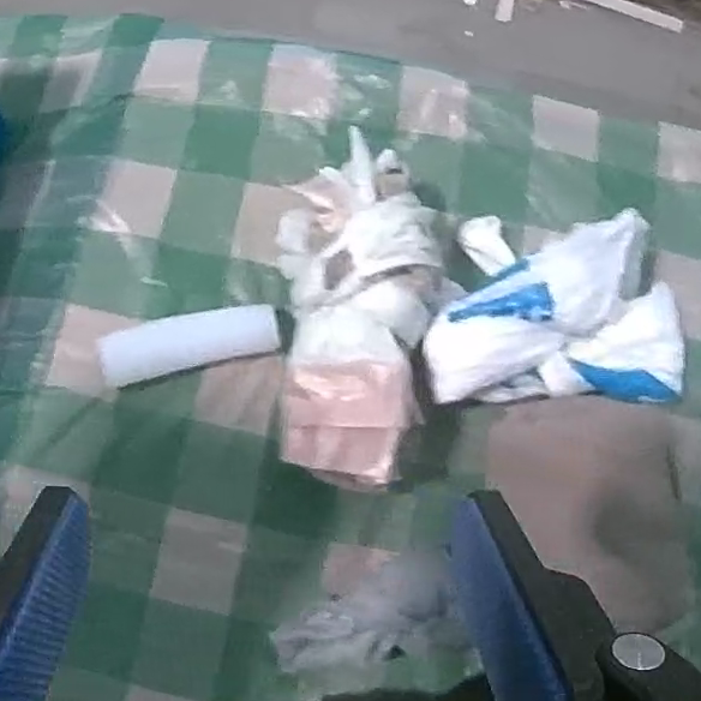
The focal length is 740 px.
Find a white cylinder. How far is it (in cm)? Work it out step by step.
Position in the image: (193, 348)
Endpoints: (99, 362), (279, 322)
Size in pixels = √((279 - 99)² + (362 - 322)²) = 184 px
Real size ≈ 7.0 cm
Depth = focal length × real size / size in pixels = 740 × 7.0 / 184 = 28.2 cm
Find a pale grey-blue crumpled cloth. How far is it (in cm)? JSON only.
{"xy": [373, 624], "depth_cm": 23.0}
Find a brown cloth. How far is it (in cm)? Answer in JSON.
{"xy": [601, 492], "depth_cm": 26.4}
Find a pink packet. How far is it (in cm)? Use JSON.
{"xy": [343, 420], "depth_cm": 24.4}
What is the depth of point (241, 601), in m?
0.259
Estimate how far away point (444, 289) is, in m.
0.259
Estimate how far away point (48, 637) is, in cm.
9.2
